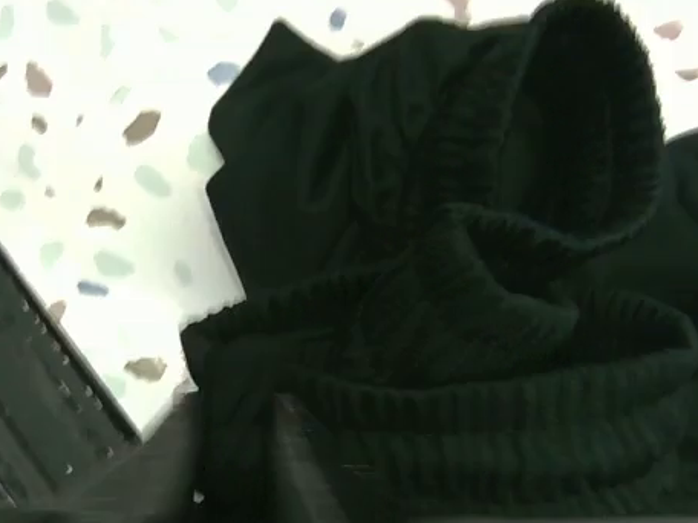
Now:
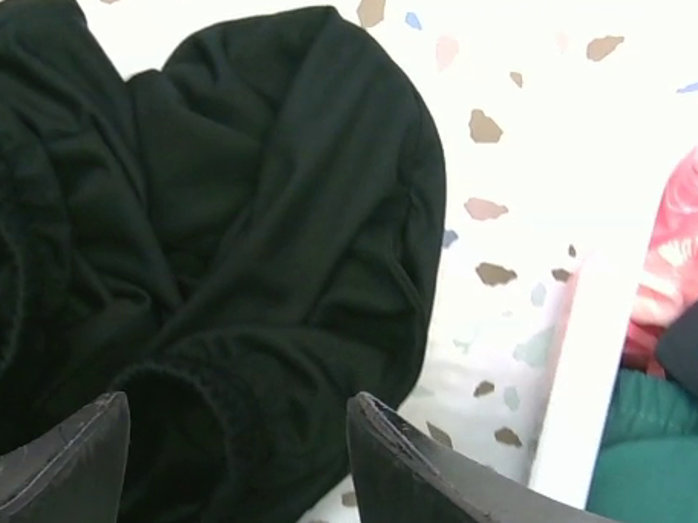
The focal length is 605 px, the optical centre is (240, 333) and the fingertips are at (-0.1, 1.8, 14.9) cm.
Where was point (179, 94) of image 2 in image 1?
[675, 192]
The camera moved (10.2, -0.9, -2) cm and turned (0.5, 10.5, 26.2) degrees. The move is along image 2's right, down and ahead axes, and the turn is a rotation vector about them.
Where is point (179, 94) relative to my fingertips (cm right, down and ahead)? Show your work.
Match in image 1: (675, 192)
Lens distortion: small
With the camera's turn undone = (675, 192) rotated by (-0.5, -10.5, -26.2) degrees = (436, 73)
Parallax in x = 436 − 179 = 257 px
Pixels from centre = 436 − 240 = 196 px
Depth = (focal length × move right − pixels from centre × move ahead) ÷ parallax = (605 × 10.2 − 196 × (-2)) ÷ 257 = (6171 − (-392)) ÷ 257 = 6563 ÷ 257 = 25.5 cm
Right of the camera = (x − centre x) × depth ÷ focal length = (179 − 240) × 25.5 ÷ 605 = -2.6 cm
Down from the camera = (y − centre y) × depth ÷ focal length = (94 − 333) × 25.5 ÷ 605 = -10.1 cm
Offset = (right, down, depth) − fingertips = (-2.6, -10.1, 25.5) − (-0.1, 1.8, 14.9) = (-2.5, -11.9, 10.6) cm
Between the fingers? no
